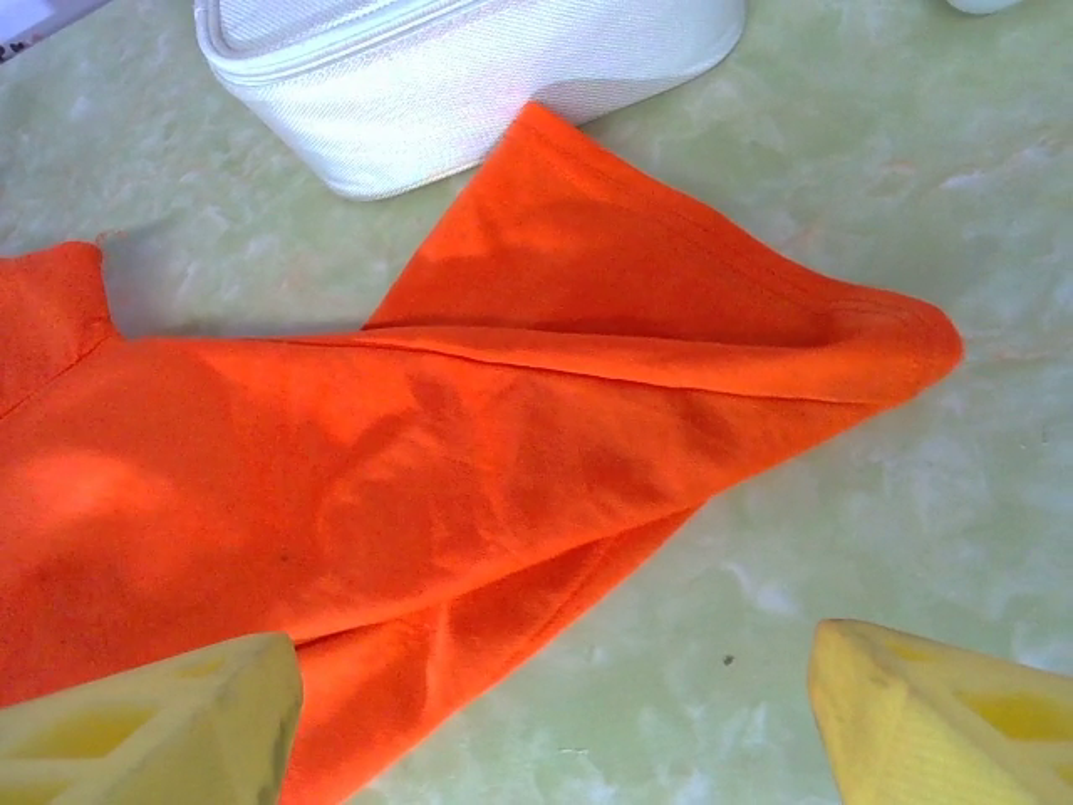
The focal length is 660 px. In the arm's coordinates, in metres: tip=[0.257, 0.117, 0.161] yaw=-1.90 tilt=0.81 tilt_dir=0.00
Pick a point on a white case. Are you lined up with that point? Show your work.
White case: pixel (453, 84)
Going straight down, the gripper lands at: (692, 634)
Offset right in the image: about -0.067 m
Offset up in the image: about 0.211 m
Image right, in the arm's axes = (cos(yaw), sin(yaw)) = (cos(-1.90), sin(-1.90)) = (-0.323, -0.946)
Image up, in the arm's axes = (-sin(yaw), cos(yaw)) = (0.946, -0.323)
Move = offset right * image right + offset up * image up = -0.067 * (-0.323, -0.946) + 0.211 * (0.946, -0.323) = (0.221, -0.005) m
Target = tip + move = (0.257, 0.117) + (0.221, -0.005) = (0.478, 0.112) m
Distance to move = sqrt(0.221^2 + (-0.005)^2) = 0.221 m
Lined up (within 0.02 m)? 0.221 >= 0.02, so no
